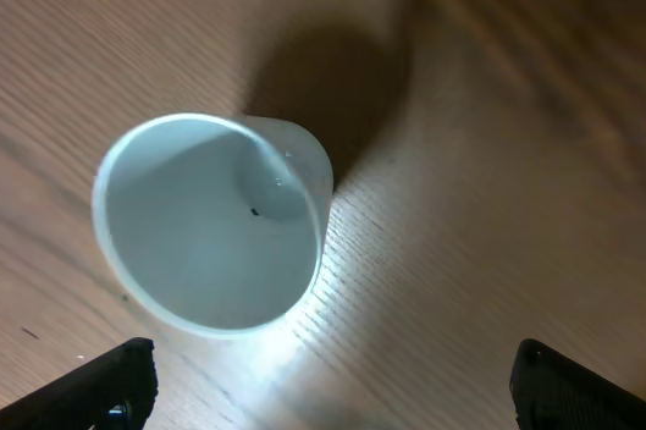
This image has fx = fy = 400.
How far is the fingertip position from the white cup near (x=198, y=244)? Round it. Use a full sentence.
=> From the end effector fingertips to the white cup near (x=198, y=244) it is 0.08 m.
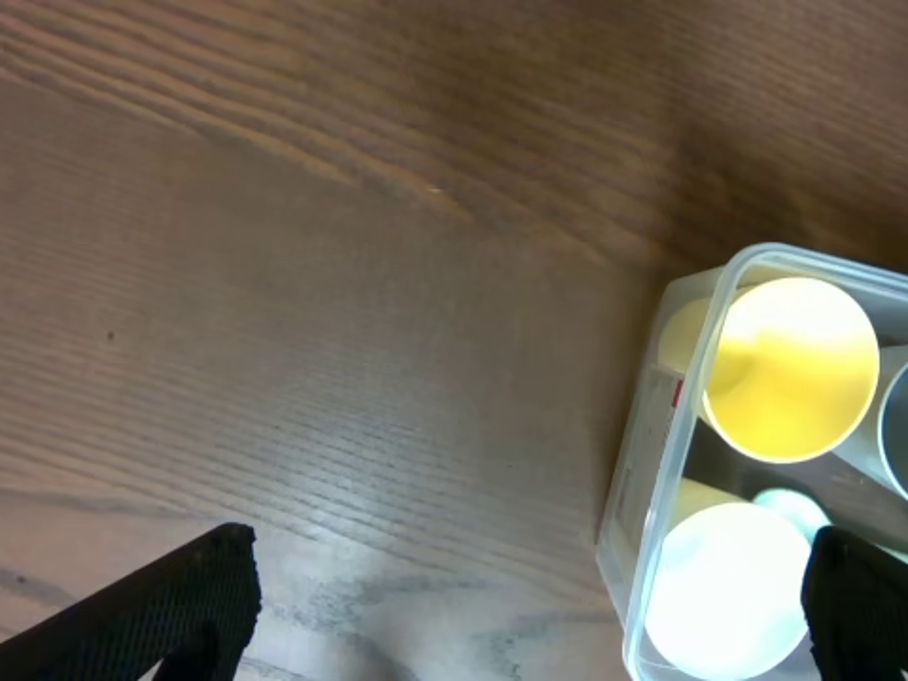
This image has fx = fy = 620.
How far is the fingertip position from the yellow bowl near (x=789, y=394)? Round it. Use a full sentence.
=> From the end effector fingertips to the yellow bowl near (x=789, y=394) it is 0.23 m.
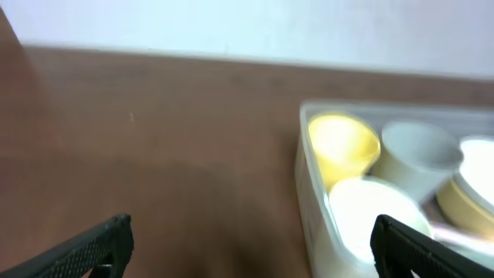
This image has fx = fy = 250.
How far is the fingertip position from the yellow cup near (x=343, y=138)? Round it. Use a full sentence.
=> From the end effector fingertips to the yellow cup near (x=343, y=138) it is 0.23 m.
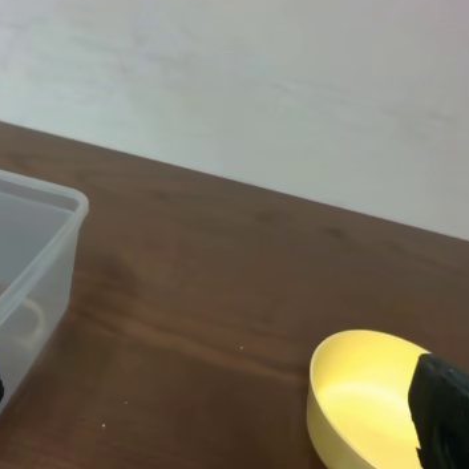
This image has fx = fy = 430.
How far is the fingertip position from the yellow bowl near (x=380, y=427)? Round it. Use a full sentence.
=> From the end effector fingertips to the yellow bowl near (x=380, y=427) it is 0.27 m.
